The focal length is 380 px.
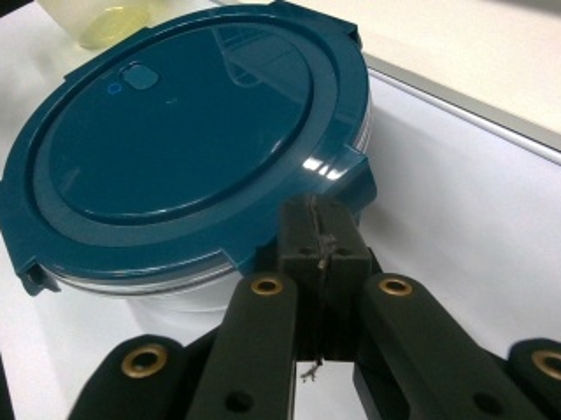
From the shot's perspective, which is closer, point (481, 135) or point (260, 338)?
point (260, 338)

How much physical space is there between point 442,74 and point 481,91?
0.02 meters

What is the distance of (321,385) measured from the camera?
14.2 centimetres

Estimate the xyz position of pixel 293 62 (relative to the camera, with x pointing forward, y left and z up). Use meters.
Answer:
(0.145, -0.005, 0.056)

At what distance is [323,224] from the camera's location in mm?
81

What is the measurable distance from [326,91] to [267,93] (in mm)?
22

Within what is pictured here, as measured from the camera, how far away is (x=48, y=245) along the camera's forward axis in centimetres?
10.6

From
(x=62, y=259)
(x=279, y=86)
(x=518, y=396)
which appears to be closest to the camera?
(x=518, y=396)

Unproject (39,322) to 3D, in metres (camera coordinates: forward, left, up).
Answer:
(0.184, 0.119, -0.056)

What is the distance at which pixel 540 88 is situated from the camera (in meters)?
0.18

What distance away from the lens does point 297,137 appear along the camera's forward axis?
0.372 feet

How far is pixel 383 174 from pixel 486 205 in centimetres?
4.8

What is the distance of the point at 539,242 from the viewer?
0.16 meters

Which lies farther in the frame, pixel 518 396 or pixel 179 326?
pixel 179 326

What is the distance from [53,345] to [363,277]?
0.17 meters

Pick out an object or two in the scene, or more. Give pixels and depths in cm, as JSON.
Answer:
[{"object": "dark blue clip-on lid", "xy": [179, 132], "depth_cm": 13.2}]

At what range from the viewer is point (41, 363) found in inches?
6.74

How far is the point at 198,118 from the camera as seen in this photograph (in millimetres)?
135
